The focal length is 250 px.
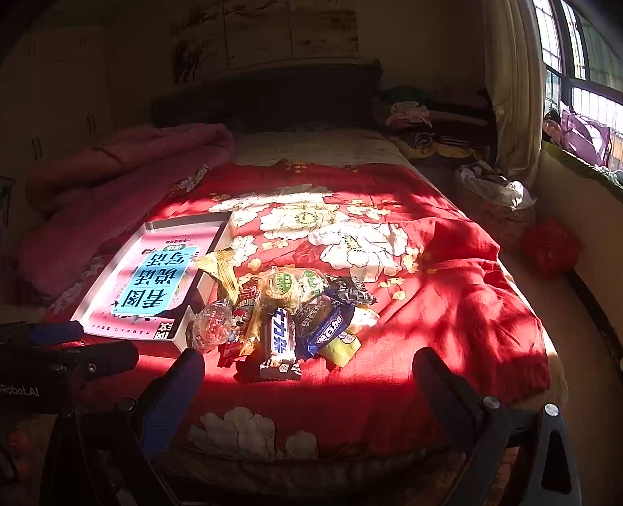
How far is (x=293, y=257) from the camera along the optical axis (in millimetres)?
360

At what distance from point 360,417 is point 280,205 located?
0.429m

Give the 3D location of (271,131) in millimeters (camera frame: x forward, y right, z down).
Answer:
(1869, -319, -999)

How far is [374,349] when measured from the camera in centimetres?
22.6

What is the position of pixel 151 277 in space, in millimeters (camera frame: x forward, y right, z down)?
(356, -266, 34)

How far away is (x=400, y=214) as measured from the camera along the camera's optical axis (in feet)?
1.526

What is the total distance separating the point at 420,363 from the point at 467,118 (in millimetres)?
1908

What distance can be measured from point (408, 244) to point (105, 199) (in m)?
0.756

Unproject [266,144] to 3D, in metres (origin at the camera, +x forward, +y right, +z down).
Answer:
(1.297, -0.245, -0.609)

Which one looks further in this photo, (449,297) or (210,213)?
(210,213)

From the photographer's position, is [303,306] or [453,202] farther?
[453,202]

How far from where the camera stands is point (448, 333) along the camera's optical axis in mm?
233

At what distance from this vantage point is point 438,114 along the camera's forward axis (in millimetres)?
1398

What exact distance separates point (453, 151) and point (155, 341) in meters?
1.802

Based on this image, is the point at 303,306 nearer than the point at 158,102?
Yes

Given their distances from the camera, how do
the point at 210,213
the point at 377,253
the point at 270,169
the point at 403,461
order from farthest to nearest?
the point at 270,169 → the point at 210,213 → the point at 377,253 → the point at 403,461

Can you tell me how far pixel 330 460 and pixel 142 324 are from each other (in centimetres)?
28.7

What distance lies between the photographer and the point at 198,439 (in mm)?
173

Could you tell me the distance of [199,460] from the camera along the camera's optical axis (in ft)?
0.554

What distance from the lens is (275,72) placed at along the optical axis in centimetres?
176.9

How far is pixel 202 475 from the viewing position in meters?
0.153

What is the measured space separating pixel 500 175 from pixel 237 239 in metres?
1.557

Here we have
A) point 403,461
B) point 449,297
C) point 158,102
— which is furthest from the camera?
point 158,102
